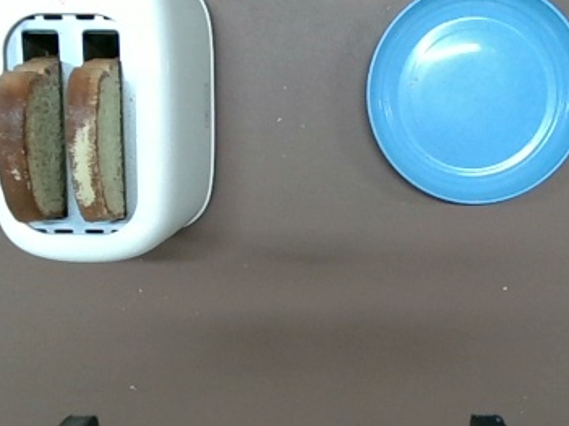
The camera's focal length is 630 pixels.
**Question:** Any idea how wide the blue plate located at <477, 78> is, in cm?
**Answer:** About 20 cm.

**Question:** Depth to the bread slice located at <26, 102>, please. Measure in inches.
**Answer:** About 15 in.

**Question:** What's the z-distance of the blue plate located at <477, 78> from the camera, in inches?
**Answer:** About 22 in.

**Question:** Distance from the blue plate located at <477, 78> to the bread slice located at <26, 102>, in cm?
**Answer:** About 37 cm.

